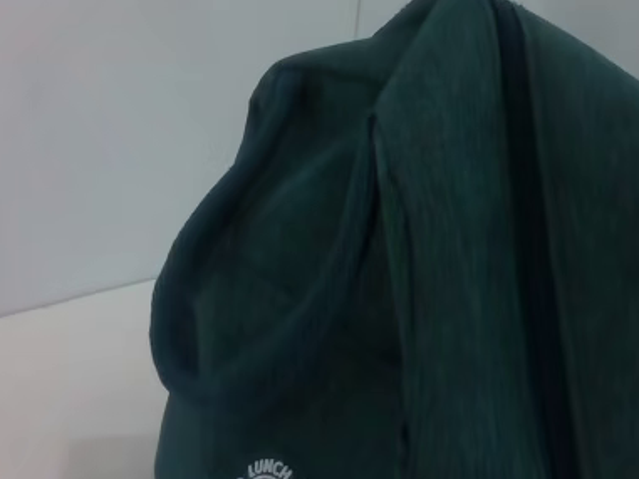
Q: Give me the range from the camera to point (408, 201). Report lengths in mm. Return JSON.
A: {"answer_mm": 251}
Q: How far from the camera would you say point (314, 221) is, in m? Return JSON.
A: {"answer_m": 0.305}
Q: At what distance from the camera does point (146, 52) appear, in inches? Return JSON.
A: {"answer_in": 24.1}
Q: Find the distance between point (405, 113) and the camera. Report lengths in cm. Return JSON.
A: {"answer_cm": 26.2}
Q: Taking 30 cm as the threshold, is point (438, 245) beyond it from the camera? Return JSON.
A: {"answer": false}
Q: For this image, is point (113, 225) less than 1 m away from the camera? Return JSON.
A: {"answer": true}
